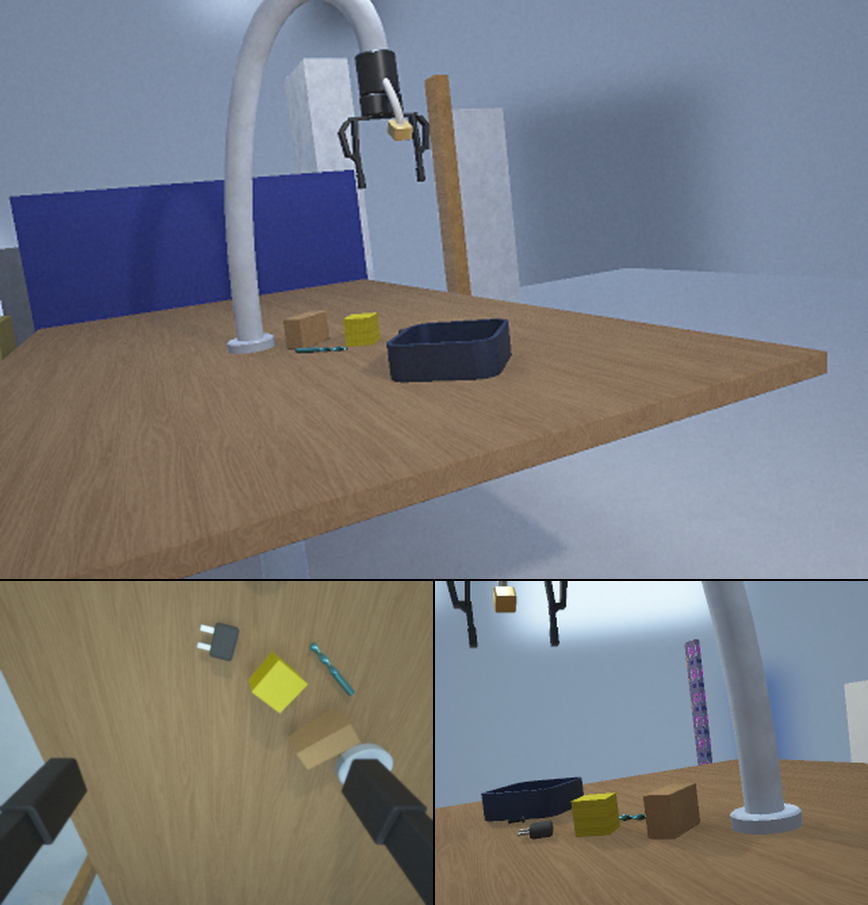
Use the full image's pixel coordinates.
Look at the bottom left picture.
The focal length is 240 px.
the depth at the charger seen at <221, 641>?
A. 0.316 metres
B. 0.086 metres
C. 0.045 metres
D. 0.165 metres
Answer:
A
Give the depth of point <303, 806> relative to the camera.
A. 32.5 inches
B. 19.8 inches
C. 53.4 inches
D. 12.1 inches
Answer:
B
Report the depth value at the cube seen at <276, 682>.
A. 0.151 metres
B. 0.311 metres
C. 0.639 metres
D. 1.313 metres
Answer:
B
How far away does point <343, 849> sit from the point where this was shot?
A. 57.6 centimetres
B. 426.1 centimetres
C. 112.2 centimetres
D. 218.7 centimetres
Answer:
A
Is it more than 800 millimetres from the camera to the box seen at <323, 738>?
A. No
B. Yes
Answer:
A
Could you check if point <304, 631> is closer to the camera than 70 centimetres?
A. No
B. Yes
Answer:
B
